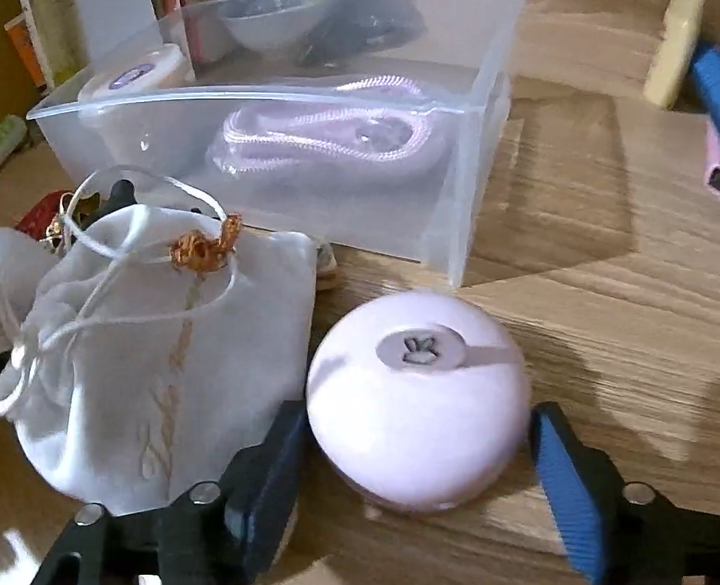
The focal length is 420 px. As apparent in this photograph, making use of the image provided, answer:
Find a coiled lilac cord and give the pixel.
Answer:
(324, 139)

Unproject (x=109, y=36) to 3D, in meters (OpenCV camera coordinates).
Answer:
(-0.248, -0.241, 0.297)

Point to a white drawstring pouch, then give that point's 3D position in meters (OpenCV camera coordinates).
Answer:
(152, 351), at (-0.054, 0.015, 0.100)

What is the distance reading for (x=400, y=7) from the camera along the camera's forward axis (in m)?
0.219

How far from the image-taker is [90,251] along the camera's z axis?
0.357ft

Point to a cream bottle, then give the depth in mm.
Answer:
(673, 50), 204 mm

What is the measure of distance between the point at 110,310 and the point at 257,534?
65mm

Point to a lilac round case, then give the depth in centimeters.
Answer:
[419,412], 9.4 centimeters

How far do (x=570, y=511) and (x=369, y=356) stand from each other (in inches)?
2.35

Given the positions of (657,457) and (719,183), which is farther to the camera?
(719,183)

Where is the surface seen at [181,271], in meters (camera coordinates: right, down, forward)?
(-0.051, -0.006, 0.113)

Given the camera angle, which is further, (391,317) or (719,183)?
(719,183)

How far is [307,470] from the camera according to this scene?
0.126m

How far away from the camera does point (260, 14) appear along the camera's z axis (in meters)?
0.255

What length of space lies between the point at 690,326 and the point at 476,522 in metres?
0.121

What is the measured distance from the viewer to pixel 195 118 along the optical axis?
0.143m

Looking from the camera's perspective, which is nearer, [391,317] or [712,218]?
[391,317]

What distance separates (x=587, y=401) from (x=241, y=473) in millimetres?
114

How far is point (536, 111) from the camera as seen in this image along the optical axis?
0.241m

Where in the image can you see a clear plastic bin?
(467, 139)

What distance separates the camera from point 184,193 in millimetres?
189

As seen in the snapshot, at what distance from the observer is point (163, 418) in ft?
0.313
